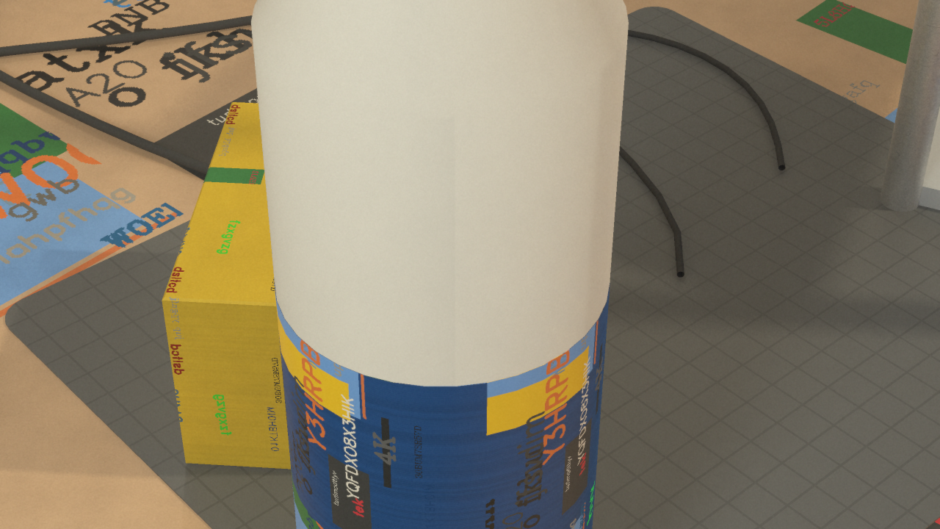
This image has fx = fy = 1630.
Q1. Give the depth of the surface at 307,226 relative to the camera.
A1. 0.381 m

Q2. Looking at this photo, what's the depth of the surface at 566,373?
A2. 0.411 m

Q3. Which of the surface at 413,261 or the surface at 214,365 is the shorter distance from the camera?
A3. The surface at 413,261

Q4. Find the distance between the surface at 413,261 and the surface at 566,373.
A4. 0.060 m

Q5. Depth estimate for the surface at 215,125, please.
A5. 0.768 m

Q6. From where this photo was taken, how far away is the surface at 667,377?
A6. 0.629 m

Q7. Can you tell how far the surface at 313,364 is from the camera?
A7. 0.409 m

